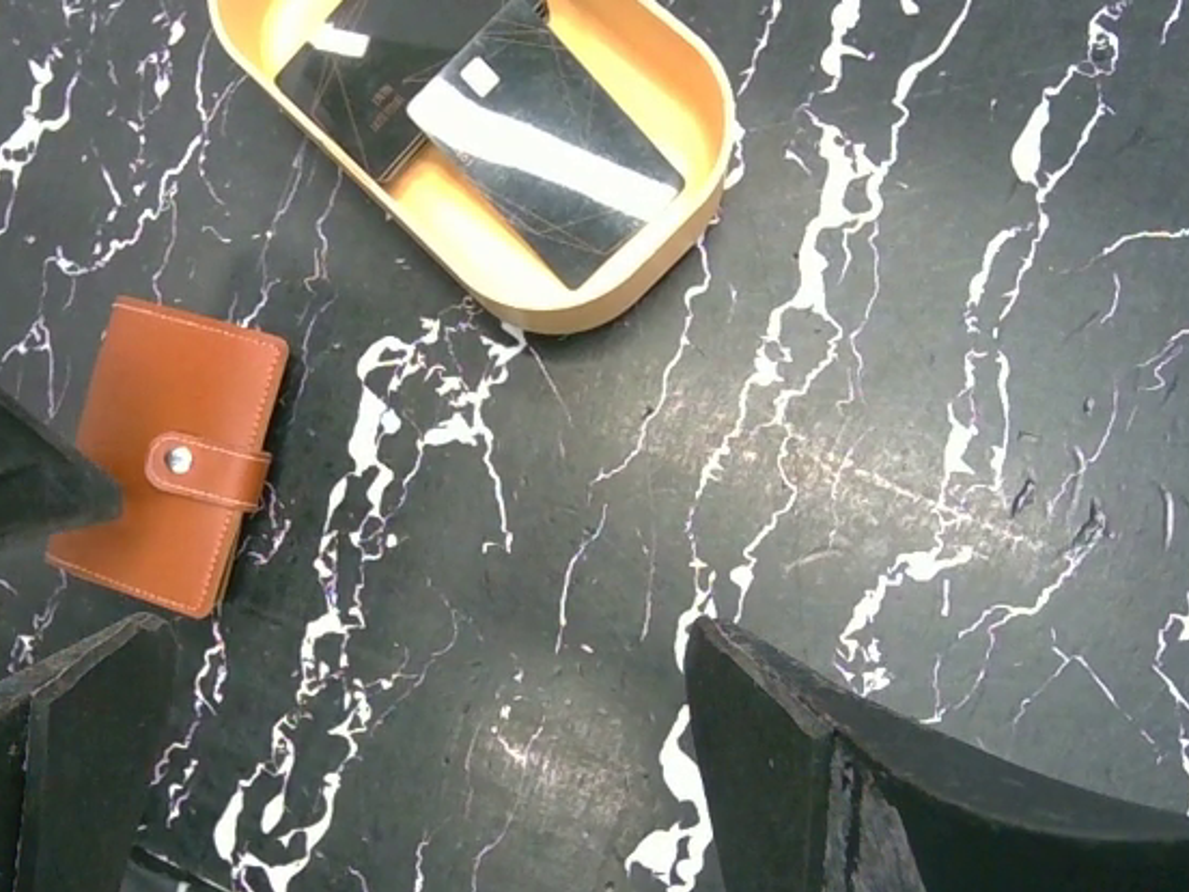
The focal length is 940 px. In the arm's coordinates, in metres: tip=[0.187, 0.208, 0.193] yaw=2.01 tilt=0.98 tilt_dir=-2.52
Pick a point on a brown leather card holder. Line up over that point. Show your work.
Brown leather card holder: pixel (188, 371)
Where the gripper would land: (579, 618)
Error right in the image ≈ -0.136 m
Error up in the image ≈ 0.091 m
Image right, in the arm's axes = (cos(yaw), sin(yaw)) = (cos(2.01), sin(2.01)) = (-0.425, 0.905)
Image up, in the arm's axes = (-sin(yaw), cos(yaw)) = (-0.905, -0.425)
Move = error right · image right + error up · image up = -0.136 · (-0.425, 0.905) + 0.091 · (-0.905, -0.425) = (-0.025, -0.162) m
Goal = tip + move = (0.187, 0.208) + (-0.025, -0.162) = (0.162, 0.046) m
Distance to move = √((-0.025)² + (-0.162)²) = 0.164 m
Lined up before moving (within 0.02 m)? 0.164 ≥ 0.02, so no
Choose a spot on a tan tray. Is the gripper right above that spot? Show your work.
Tan tray: pixel (651, 63)
Where the gripper would land: (579, 618)
Error right in the image ≈ 0.031 m
Error up in the image ≈ 0.184 m
Image right, in the arm's axes = (cos(yaw), sin(yaw)) = (cos(2.01), sin(2.01)) = (-0.425, 0.905)
Image up, in the arm's axes = (-sin(yaw), cos(yaw)) = (-0.905, -0.425)
Move = error right · image right + error up · image up = 0.031 · (-0.425, 0.905) + 0.184 · (-0.905, -0.425) = (-0.180, -0.050) m
Goal = tip + move = (0.187, 0.208) + (-0.180, -0.050) = (0.007, 0.158) m
Distance to move = √((-0.180)² + (-0.050)²) = 0.187 m
Lined up (within 0.02 m)? 0.187 ≥ 0.02, so no
